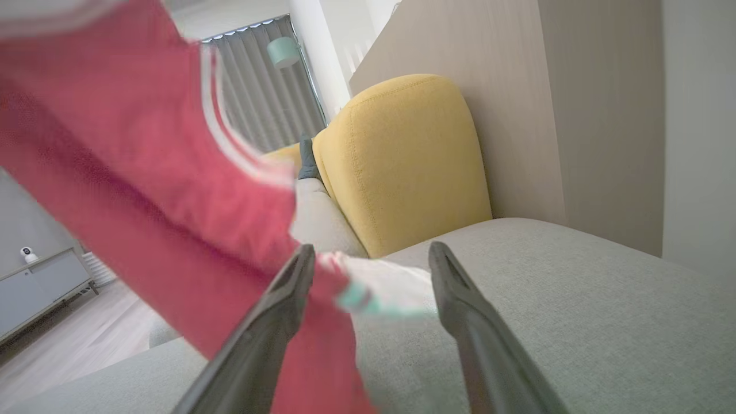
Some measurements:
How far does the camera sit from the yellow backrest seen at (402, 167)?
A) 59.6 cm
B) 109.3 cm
A)

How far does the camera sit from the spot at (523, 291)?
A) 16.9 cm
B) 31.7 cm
B)

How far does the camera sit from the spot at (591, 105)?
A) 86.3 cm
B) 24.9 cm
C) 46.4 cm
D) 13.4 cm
C)

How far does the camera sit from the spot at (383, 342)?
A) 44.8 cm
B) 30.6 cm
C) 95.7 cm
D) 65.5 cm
B)

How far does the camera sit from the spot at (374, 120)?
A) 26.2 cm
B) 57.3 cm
B)

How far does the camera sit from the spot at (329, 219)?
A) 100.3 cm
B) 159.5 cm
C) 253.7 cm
A)

